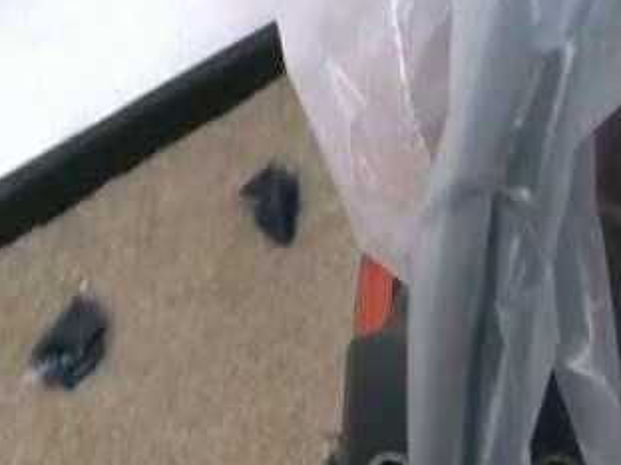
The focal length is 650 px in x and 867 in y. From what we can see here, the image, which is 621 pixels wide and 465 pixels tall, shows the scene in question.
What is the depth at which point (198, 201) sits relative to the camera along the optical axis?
0.567m

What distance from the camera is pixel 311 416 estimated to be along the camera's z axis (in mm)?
499

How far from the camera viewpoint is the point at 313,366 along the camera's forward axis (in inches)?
20.28

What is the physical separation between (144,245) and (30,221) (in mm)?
86

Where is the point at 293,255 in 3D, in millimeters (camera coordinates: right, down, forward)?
(-12, 16, 553)

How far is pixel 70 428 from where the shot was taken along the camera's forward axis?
1.590 feet

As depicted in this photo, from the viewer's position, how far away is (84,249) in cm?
54.1

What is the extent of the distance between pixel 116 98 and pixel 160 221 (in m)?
0.080

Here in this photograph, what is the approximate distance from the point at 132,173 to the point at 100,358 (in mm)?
127

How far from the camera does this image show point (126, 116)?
1.771 ft

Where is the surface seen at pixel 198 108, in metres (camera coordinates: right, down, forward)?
(-0.094, -0.078, 0.579)

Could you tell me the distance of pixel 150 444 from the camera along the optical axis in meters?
0.484

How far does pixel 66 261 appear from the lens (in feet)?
1.758

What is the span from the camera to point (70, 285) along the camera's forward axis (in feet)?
1.736

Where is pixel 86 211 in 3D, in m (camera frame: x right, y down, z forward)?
(-0.180, -0.011, 0.554)
